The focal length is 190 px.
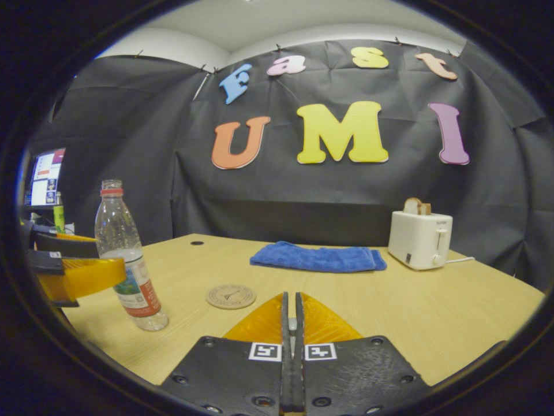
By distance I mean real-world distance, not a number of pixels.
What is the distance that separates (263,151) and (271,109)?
274mm

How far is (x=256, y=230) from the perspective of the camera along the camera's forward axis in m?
0.89

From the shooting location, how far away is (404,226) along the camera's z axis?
0.47m

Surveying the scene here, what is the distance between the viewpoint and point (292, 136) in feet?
2.64

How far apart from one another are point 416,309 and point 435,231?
0.817 feet

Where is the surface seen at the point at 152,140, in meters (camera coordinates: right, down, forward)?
(-0.720, -0.457, 0.854)

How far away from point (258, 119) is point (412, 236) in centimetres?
88.5

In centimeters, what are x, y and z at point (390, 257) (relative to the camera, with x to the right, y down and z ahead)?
(37.6, 17.8, 52.9)

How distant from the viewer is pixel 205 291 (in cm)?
33.1

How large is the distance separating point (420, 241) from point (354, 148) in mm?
473

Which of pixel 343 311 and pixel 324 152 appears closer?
pixel 343 311

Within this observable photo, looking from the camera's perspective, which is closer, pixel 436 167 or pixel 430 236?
pixel 430 236

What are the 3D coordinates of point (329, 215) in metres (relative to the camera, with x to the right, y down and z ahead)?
(0.211, 0.029, 0.739)

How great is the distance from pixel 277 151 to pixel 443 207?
2.487ft

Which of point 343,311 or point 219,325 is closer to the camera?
point 219,325

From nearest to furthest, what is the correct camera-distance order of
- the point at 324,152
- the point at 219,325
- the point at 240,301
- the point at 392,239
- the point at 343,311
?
the point at 219,325 → the point at 343,311 → the point at 240,301 → the point at 392,239 → the point at 324,152

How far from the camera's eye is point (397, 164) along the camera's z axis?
1.948 feet

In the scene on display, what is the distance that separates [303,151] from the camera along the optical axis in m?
0.78

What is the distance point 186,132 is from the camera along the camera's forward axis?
1.03 m

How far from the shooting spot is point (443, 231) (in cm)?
33.5

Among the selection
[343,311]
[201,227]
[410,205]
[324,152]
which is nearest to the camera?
[343,311]

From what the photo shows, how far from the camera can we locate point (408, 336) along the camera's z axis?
0.498 feet

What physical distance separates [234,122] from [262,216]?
605mm
